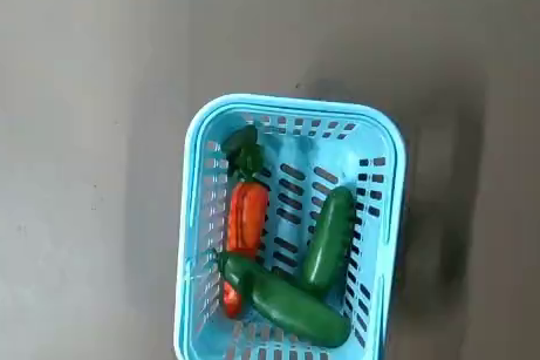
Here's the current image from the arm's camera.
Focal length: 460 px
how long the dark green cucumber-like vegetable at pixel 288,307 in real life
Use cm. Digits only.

16.5

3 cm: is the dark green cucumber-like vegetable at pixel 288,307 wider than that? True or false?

True

